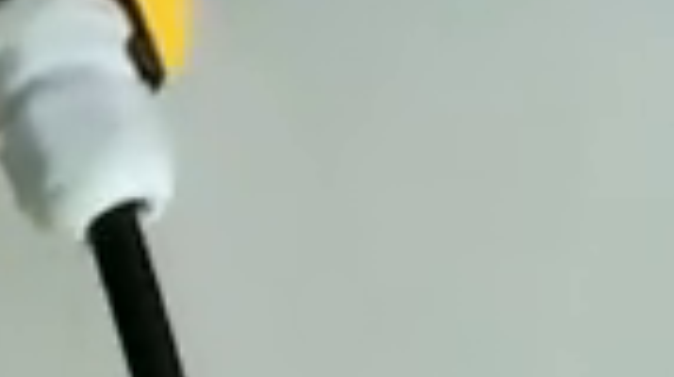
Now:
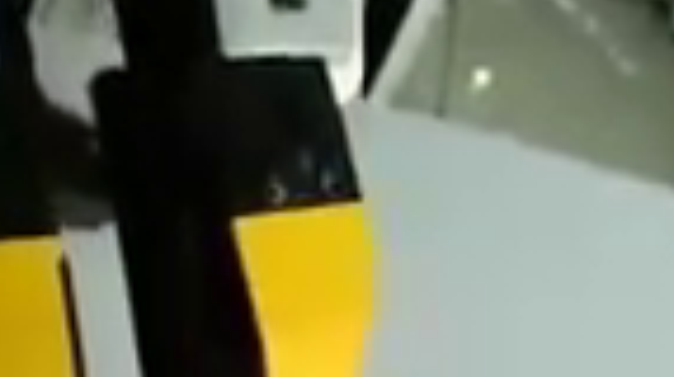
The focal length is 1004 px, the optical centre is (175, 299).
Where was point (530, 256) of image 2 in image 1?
out of view
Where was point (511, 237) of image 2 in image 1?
out of view
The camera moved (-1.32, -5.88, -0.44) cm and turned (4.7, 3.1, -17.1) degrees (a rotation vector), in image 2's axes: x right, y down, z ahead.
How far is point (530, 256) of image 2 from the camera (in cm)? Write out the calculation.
Same point in image 1: out of view, so can't triangulate
Depth by eye: about 51.4 cm
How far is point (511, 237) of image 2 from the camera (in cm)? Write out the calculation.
Same point in image 1: out of view, so can't triangulate
Depth by eye: about 51.9 cm
